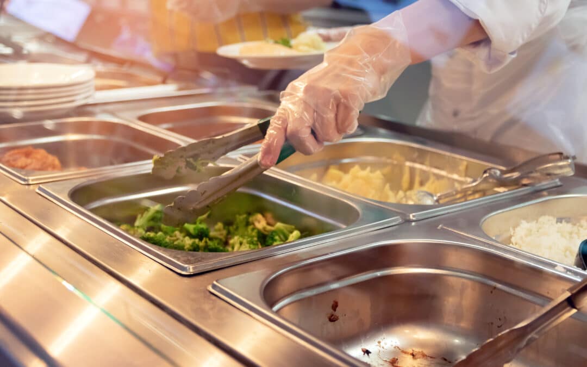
> If I'm looking through this camera, how far away is the stainless steel serving tray @ column 249, row 199?
112 centimeters.
> i need the depth for the metal tongs @ column 507, row 177
110 centimeters.
